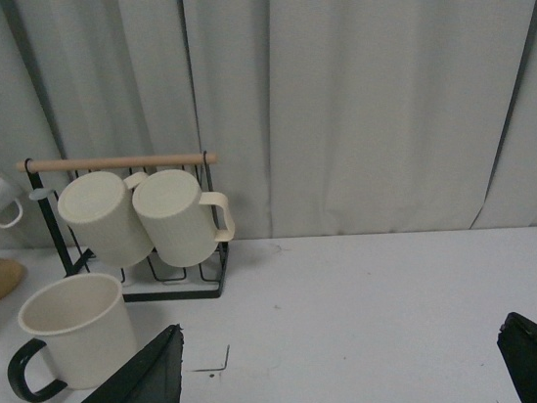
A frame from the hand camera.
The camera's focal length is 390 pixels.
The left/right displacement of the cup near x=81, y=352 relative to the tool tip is 20.8 centimetres to the left.
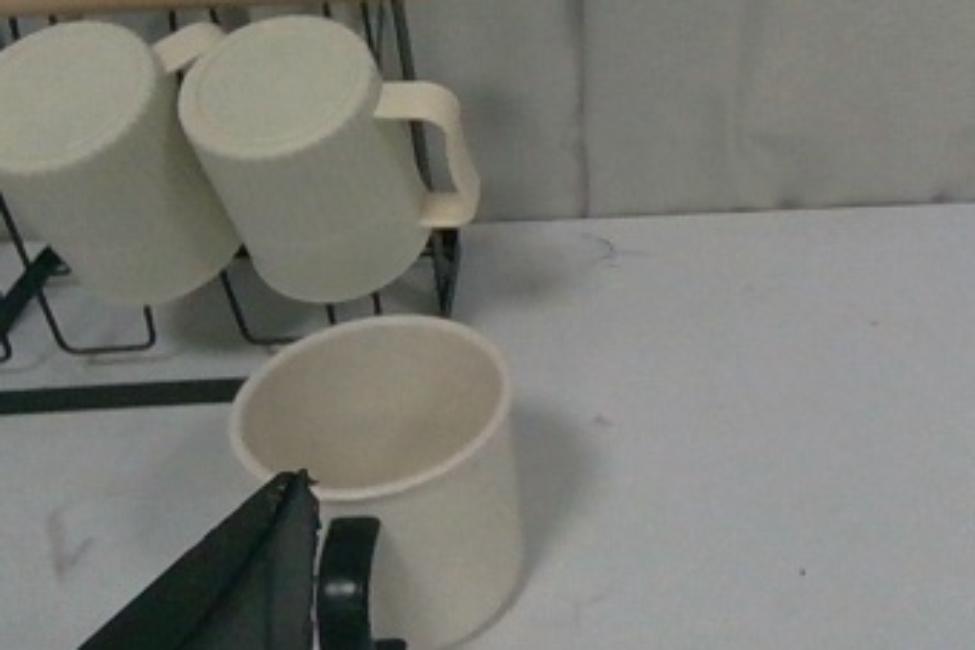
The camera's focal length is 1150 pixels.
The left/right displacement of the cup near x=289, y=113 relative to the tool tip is 14.2 centimetres to the left.
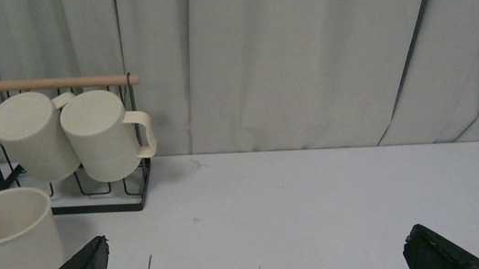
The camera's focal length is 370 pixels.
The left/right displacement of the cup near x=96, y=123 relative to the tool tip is 14.4 centimetres to the left.
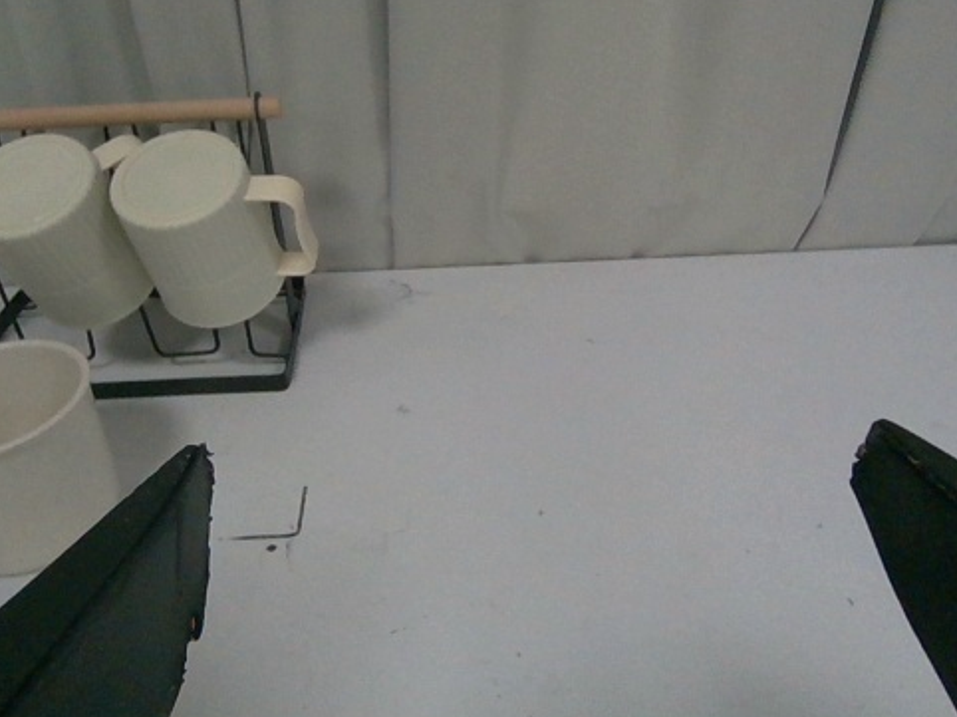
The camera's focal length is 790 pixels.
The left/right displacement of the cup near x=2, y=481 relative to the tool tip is 20.7 centimetres to the left.
